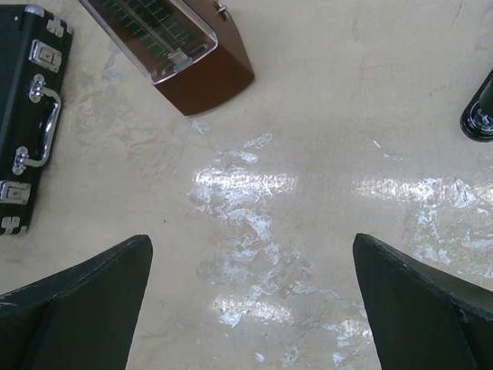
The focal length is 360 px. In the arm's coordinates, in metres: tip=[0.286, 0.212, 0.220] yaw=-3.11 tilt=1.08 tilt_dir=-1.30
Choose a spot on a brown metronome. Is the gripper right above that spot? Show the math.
Brown metronome: pixel (169, 24)
Where the gripper would land: (339, 249)
Error right in the picture: about -0.113 m
Error up in the picture: about 0.187 m
Picture right, in the arm's axes = (cos(yaw), sin(yaw)) = (cos(-3.11), sin(-3.11)) = (-1.000, -0.032)
Picture up, in the arm's axes = (-sin(yaw), cos(yaw)) = (0.032, -1.000)
Move = error right * picture right + error up * picture up = -0.113 * (-1.000, -0.032) + 0.187 * (0.032, -1.000) = (0.119, -0.183) m
New position = tip + move = (0.286, 0.212) + (0.119, -0.183) = (0.405, 0.029) m
Length of the move = sqrt(0.119^2 + (-0.183)^2) = 0.218 m
Lined up (within 0.02 m)? 0.218 >= 0.02, so no
